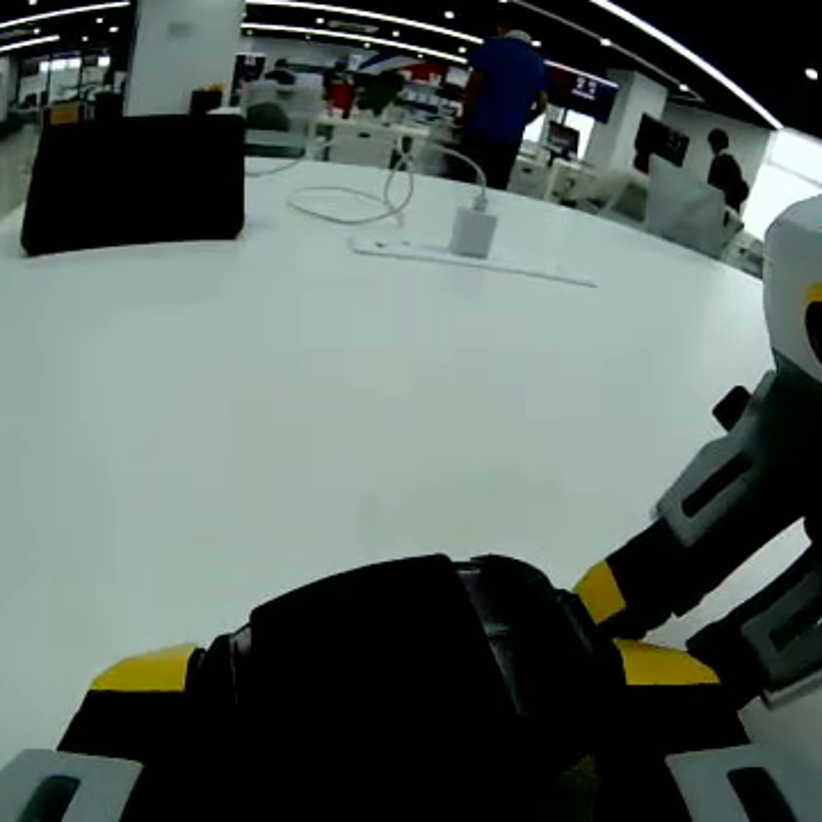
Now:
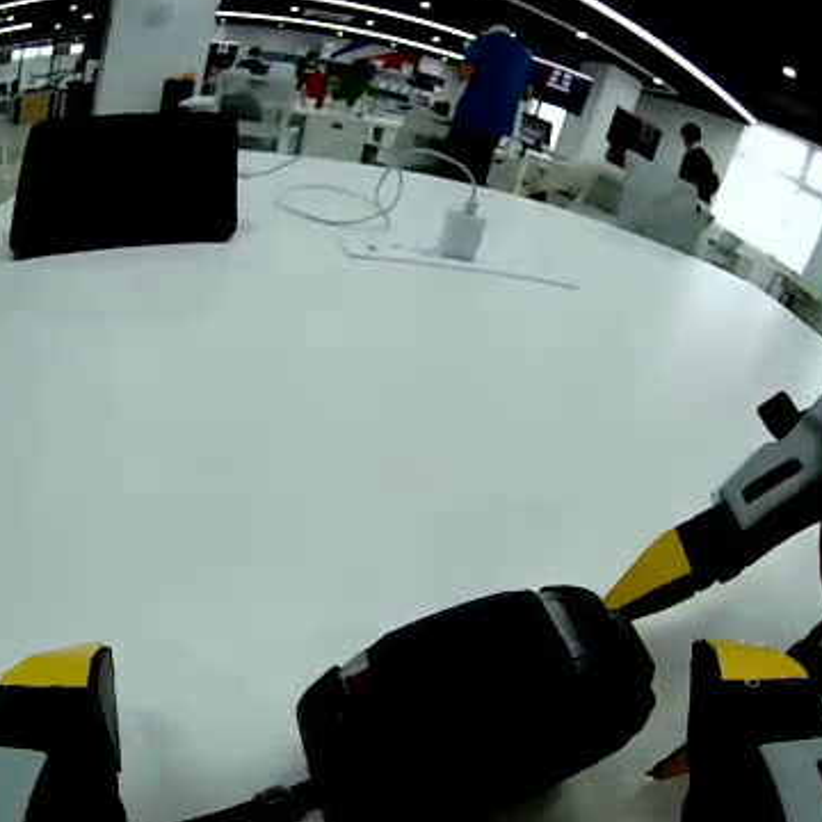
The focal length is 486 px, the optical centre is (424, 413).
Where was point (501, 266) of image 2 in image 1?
[512, 263]
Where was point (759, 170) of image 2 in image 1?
[786, 175]
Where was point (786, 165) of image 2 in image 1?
[814, 170]
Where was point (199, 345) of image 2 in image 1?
[195, 335]
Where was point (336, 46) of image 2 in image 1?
[364, 58]
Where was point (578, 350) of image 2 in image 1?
[588, 345]
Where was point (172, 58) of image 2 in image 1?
[199, 69]
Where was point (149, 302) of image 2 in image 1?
[151, 295]
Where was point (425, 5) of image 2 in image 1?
[450, 15]
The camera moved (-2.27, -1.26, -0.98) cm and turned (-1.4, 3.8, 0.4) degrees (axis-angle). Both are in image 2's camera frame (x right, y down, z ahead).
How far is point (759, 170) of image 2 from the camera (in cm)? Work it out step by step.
Match in image 1: (786, 175)
Lens distortion: too large to triangulate
Depth by eye ≈ 419.3 cm
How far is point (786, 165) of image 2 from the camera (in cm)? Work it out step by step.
Match in image 1: (814, 170)
Lens distortion: too large to triangulate
Depth by eye ≈ 384.7 cm
